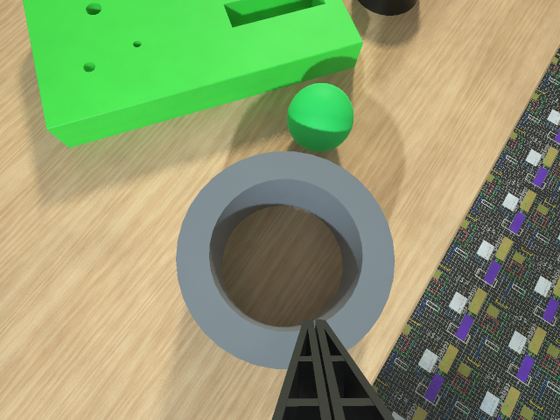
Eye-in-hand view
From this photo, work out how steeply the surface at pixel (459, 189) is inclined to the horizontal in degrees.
0°.
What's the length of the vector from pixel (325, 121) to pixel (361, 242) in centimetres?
8 cm.
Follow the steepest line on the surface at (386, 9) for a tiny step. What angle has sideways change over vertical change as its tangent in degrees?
0°.
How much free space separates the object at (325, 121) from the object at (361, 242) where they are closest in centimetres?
2 cm.
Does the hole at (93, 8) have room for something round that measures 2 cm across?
No.
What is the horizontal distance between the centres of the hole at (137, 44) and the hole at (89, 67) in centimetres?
3 cm.
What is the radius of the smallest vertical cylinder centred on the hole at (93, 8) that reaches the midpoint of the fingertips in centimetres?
25 cm.
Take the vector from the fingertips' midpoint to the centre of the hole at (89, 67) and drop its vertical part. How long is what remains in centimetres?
21 cm.
